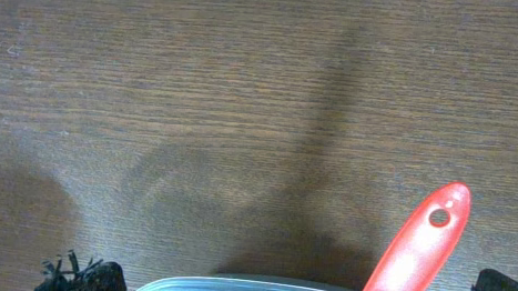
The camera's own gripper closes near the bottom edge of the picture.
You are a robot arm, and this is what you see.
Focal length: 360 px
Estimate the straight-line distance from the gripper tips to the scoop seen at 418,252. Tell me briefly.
The fingertips are 5.5cm from the scoop seen at 418,252.
